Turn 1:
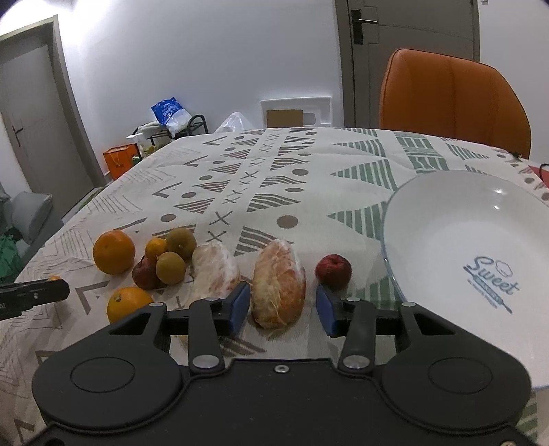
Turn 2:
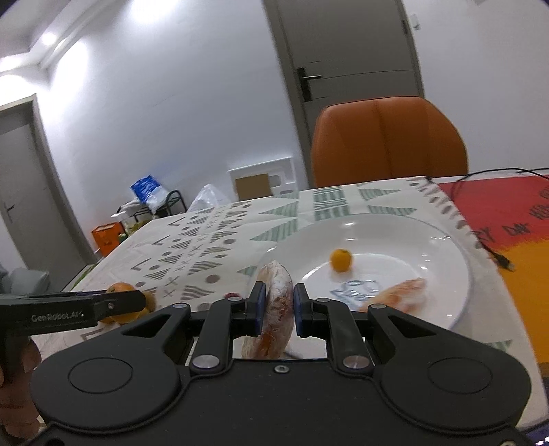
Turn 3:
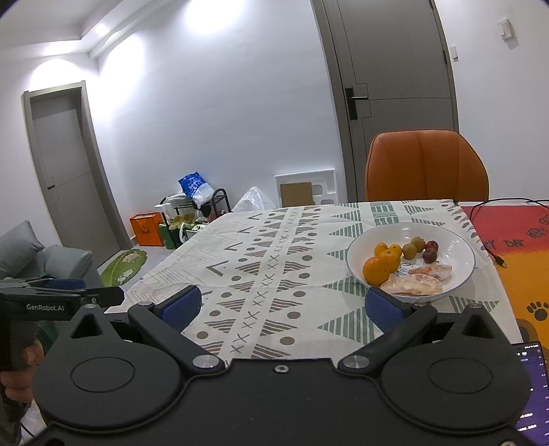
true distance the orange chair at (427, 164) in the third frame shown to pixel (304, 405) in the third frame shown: 0.960m
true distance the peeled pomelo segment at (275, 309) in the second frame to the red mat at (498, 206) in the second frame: 0.416m
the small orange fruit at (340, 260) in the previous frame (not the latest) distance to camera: 0.267m
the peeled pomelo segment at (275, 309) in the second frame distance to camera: 0.112m
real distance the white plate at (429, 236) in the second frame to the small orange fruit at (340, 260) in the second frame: 0.101m
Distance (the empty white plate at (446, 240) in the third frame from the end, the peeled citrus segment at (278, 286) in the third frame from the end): 0.142m
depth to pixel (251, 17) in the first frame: 1.199m
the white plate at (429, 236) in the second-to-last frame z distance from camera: 0.243m
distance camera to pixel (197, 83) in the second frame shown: 1.521m
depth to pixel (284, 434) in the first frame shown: 0.035m
